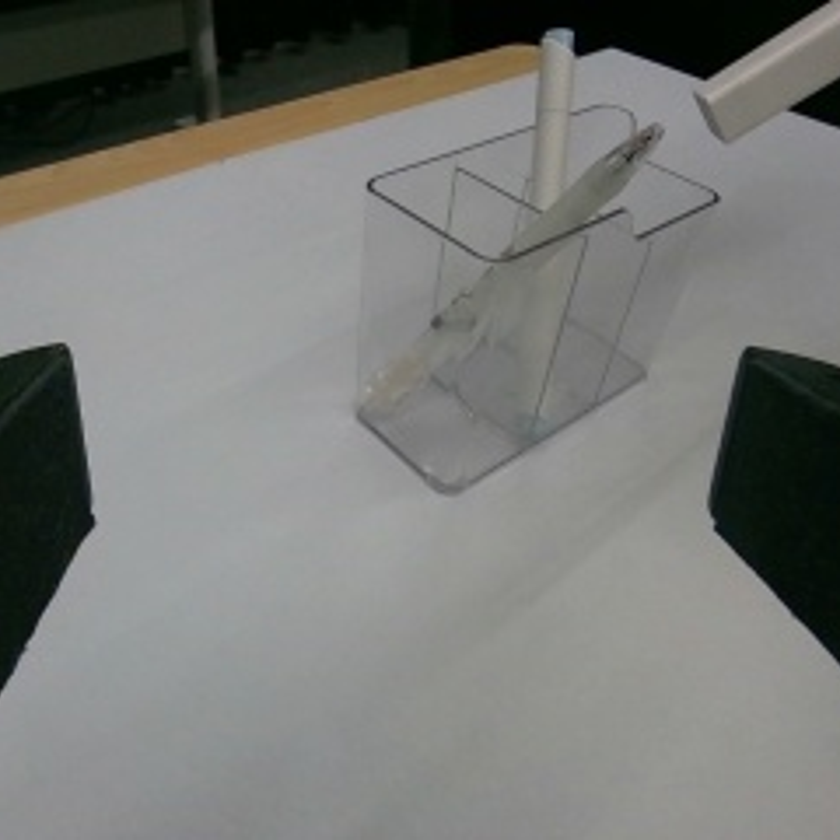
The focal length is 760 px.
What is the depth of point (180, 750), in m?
0.213
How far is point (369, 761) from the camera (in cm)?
21.3
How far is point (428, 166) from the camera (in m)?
0.261
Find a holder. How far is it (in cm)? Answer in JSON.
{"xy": [586, 292], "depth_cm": 25.6}
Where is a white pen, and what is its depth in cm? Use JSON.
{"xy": [474, 320], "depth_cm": 23.3}
